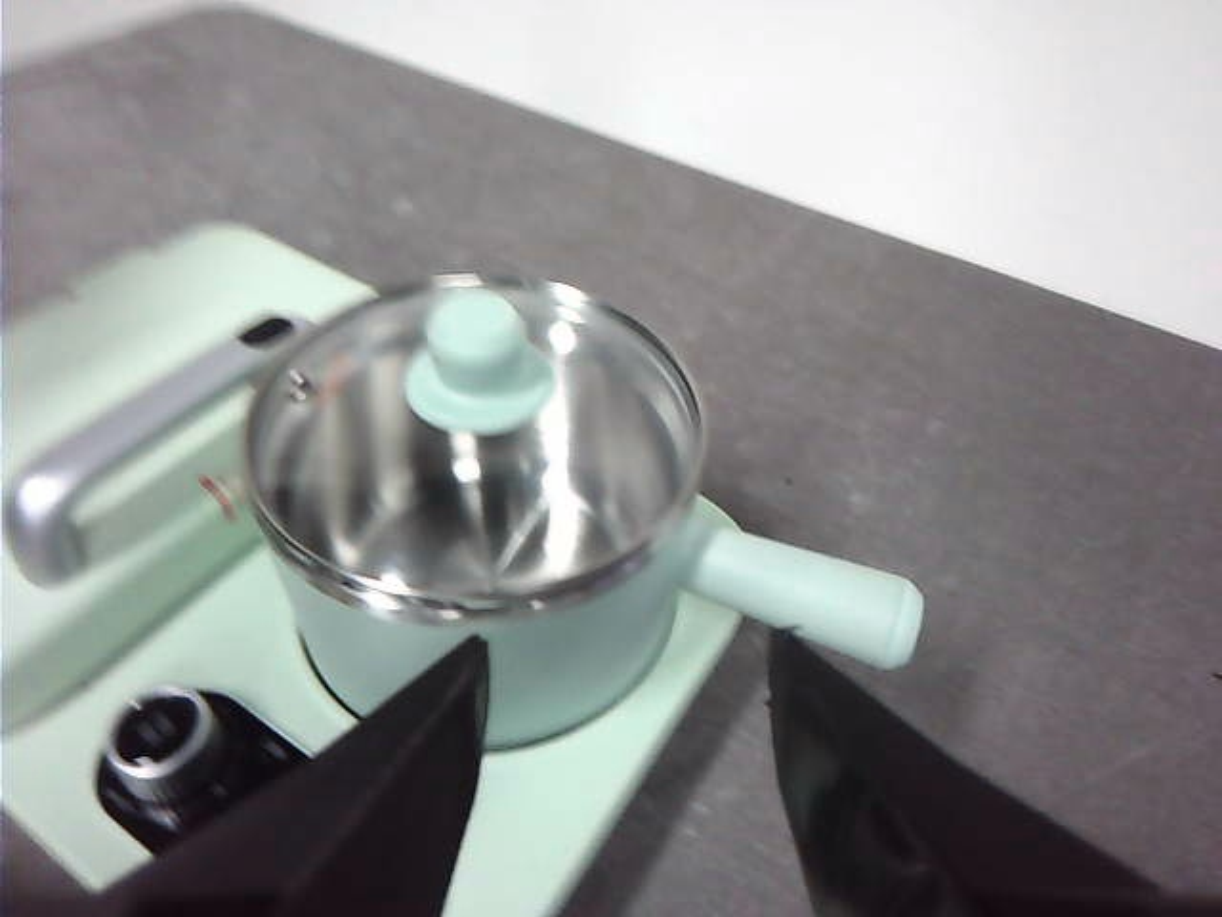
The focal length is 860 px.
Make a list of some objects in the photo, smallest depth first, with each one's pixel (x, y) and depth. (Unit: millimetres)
mint green saucepan: [367, 371]; 339 mm
toy kitchen sink stove: [233, 486]; 348 mm

